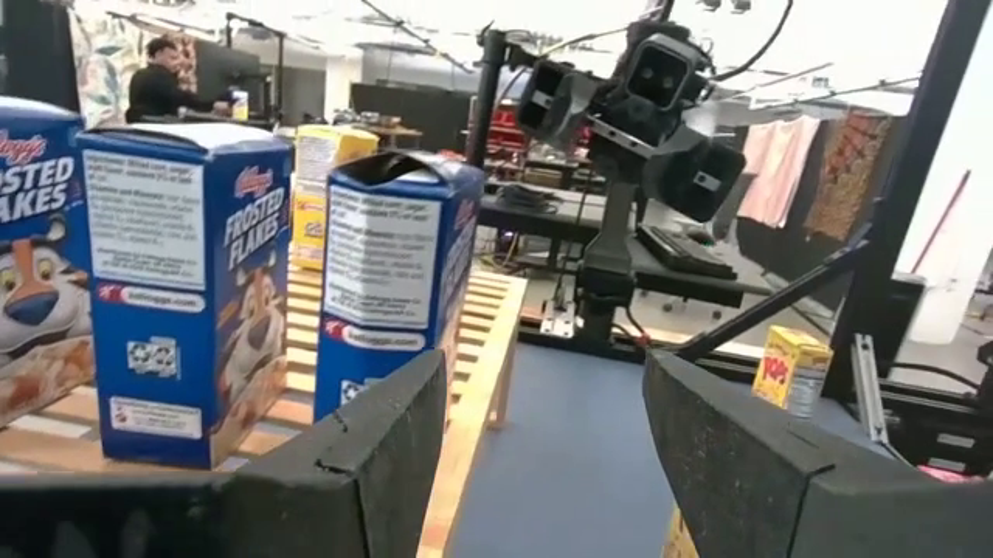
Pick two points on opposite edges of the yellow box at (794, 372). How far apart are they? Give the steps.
Actual size ≈ 7.4 cm
Endpoints: (761, 362), (823, 381)
Apparent size = √((823 − 761)² + (381 − 362)²) = 65 px
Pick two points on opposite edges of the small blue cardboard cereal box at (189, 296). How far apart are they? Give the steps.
Actual size ≈ 7.5 cm
Endpoints: (95, 296), (286, 296)
Apparent size = 286 − 95 = 191 px
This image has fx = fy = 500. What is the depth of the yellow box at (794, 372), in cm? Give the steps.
Depth = focal length × actual size ÷ apparent size = 500 × 7.4 ÷ 65 = 56.9 cm
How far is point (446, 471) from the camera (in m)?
0.213
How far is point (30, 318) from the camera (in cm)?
20.2
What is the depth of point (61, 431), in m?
0.200
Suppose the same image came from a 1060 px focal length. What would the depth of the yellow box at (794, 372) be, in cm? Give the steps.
Depth = focal length × actual size ÷ apparent size = 1060 × 7.4 ÷ 65 = 120.7 cm
